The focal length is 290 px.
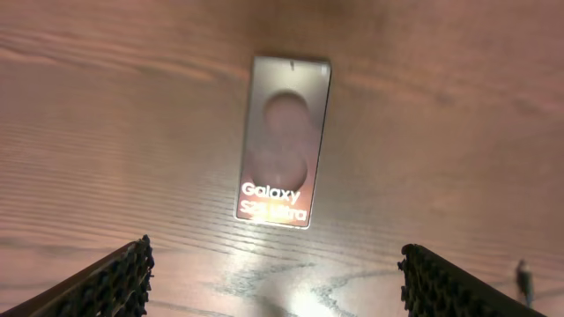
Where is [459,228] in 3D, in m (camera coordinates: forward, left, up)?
(0.302, -0.186, -0.074)

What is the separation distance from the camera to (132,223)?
0.30m

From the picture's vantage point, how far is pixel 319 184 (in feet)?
0.97

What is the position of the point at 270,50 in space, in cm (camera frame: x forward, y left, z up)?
(27.6, 1.3, 10.4)

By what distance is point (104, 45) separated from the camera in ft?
0.90

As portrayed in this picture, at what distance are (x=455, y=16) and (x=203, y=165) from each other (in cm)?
28.7

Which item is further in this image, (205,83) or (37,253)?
(37,253)

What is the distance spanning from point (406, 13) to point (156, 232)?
33.3cm

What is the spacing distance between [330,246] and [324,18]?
229 mm

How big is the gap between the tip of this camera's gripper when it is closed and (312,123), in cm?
19.8

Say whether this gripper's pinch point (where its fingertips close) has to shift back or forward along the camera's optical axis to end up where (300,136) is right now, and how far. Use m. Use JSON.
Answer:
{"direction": "forward", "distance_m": 0.186}

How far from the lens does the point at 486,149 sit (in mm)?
291

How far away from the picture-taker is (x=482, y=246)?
1.002 ft

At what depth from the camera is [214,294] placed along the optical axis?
12.21 inches

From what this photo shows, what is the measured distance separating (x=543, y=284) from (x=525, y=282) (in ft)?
0.06

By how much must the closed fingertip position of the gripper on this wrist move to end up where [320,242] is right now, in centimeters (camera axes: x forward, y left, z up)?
(20.8, -3.9, -5.5)

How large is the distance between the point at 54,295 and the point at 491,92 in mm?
353

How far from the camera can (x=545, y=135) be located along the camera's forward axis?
28.9 centimetres

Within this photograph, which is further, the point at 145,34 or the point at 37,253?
the point at 37,253

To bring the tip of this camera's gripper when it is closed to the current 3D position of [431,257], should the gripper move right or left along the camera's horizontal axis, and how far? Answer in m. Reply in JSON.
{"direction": "right", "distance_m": 0.042}

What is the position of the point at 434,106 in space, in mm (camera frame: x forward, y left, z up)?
(285, -150, 53)

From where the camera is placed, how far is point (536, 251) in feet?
1.01

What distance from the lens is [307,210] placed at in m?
0.29

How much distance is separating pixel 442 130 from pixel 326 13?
164 millimetres
